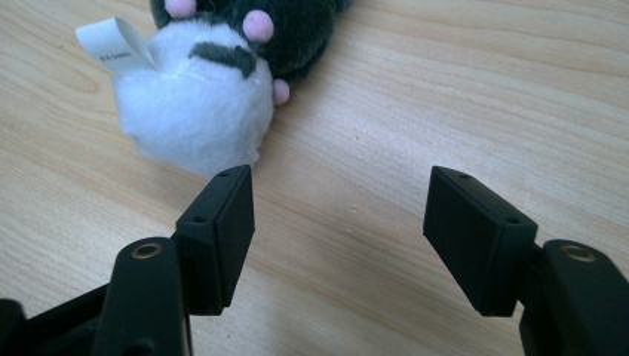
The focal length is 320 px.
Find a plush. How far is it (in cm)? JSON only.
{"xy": [236, 48], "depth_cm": 10.4}
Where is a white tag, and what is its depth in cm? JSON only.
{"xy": [112, 42], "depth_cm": 8.5}
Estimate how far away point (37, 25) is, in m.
0.16
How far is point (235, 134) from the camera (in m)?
0.10
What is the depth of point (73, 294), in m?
0.13
